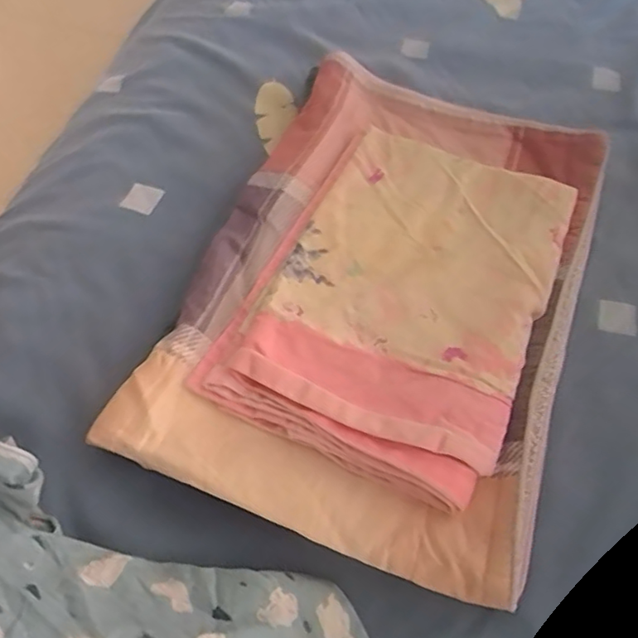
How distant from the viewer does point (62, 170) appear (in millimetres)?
526

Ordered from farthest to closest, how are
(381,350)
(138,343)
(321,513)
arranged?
1. (138,343)
2. (381,350)
3. (321,513)

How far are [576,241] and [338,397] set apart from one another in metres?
0.231

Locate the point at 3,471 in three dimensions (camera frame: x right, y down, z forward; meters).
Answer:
(-0.177, 0.085, 0.325)

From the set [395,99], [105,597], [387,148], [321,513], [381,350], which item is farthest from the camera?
[395,99]

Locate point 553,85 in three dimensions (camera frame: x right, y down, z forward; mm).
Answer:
(244, -243, 603)

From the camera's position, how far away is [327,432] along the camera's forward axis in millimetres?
358

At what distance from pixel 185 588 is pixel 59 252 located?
0.290 m

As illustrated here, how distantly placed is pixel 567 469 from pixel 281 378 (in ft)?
0.672

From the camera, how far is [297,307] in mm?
405

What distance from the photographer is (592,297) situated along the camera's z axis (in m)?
0.466

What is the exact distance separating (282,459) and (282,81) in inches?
16.43

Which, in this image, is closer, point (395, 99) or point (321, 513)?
point (321, 513)

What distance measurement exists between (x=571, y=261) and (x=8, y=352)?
42.5cm

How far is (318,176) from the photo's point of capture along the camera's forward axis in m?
0.484

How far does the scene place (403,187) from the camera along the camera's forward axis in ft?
1.552

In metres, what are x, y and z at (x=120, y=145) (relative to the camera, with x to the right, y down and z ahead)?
(-0.190, -0.166, 0.553)

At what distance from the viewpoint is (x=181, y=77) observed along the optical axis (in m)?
0.624

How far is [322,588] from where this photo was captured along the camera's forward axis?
34.1 centimetres

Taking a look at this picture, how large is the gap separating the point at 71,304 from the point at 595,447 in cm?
40.2

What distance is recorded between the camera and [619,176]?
0.528 meters

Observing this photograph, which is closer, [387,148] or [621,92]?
[387,148]

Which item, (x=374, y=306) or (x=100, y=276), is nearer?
(x=374, y=306)
